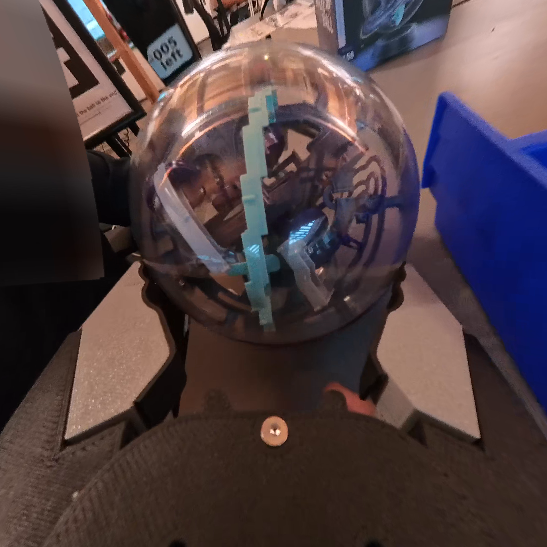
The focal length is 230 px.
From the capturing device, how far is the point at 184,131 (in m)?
0.094

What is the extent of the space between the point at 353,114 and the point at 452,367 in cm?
9.8

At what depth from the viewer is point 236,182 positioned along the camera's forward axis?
90mm

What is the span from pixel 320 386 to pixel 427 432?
4.38 inches

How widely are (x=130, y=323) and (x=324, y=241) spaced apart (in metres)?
0.078

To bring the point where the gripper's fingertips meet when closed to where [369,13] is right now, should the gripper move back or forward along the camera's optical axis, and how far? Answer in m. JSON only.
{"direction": "forward", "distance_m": 0.193}

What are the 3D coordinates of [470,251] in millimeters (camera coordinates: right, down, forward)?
(122, -14, 142)

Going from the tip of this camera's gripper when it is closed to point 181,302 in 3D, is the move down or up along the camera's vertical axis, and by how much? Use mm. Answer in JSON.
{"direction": "down", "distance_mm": 28}

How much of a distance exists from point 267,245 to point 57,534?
0.081 m

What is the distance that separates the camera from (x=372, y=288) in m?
0.106

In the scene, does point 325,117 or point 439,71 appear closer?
point 325,117

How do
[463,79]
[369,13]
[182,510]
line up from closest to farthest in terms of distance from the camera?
[182,510]
[463,79]
[369,13]

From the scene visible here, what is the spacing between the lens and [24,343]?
258mm

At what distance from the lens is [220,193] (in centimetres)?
9.1

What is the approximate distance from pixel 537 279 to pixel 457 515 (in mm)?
99

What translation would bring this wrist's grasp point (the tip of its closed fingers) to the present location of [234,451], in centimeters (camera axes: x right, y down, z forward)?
(-0.7, 5.0, -10.6)

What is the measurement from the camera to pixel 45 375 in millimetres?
64

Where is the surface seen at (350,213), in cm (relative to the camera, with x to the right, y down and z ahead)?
(3.1, -2.4, 9.3)

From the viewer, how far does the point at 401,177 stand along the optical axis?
9.7cm

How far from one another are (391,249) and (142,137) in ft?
0.402

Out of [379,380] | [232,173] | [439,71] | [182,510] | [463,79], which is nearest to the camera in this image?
[182,510]

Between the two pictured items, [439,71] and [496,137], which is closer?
[496,137]

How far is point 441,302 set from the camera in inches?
3.64

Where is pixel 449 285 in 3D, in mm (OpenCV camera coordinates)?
(126, 9, 164)

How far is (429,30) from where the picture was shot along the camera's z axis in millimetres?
368

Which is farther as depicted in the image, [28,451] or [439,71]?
[439,71]

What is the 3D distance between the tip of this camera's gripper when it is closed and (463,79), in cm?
36.5
